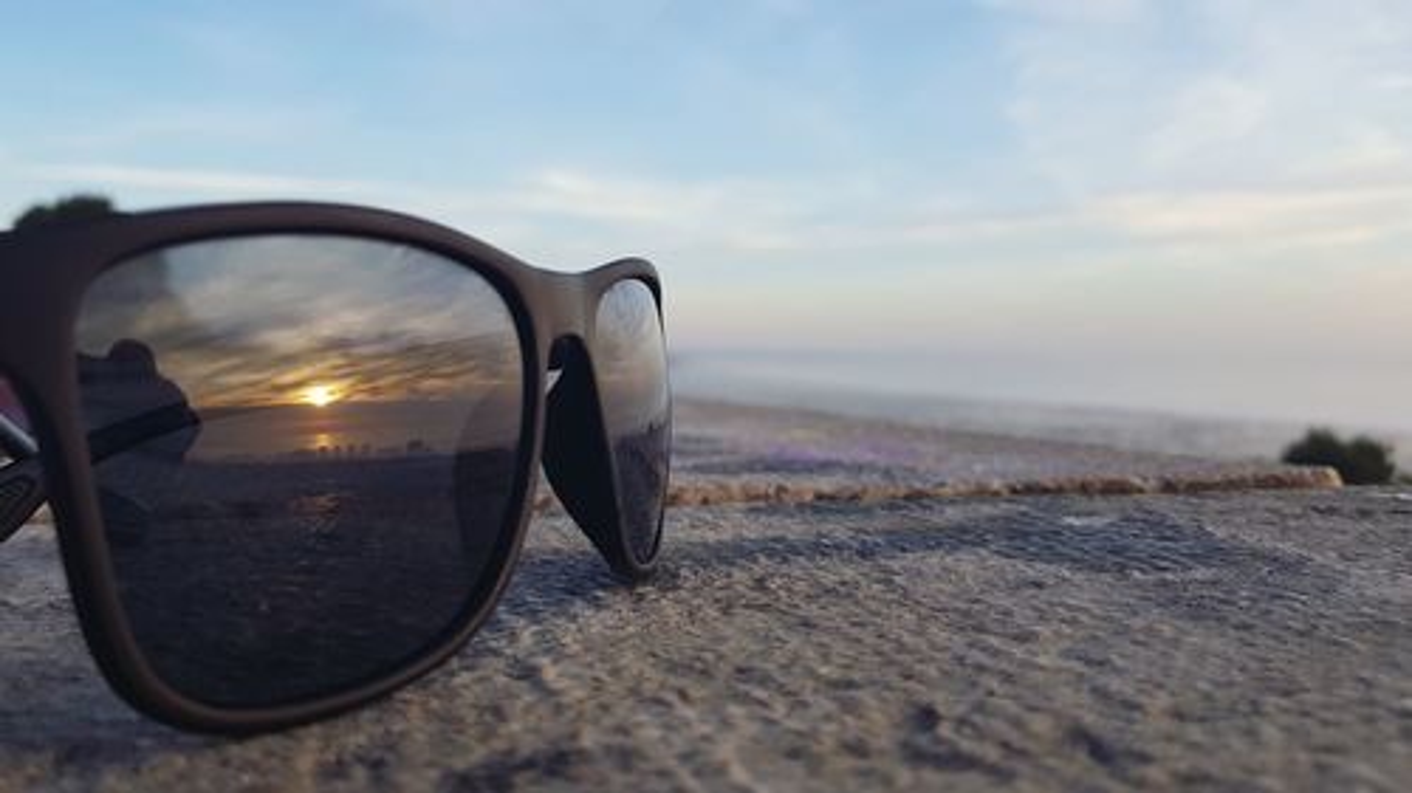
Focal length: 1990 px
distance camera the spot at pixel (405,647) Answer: 7.2 in
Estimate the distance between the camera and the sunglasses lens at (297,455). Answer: 7.4 in
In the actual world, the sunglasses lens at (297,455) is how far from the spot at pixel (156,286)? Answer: 0.9 in
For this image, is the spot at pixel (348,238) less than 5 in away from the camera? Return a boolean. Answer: False
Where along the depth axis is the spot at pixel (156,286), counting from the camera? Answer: 7.0 in
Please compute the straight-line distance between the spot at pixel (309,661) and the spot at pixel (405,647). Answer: 0.4 in
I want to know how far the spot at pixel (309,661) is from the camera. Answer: 7.0 in
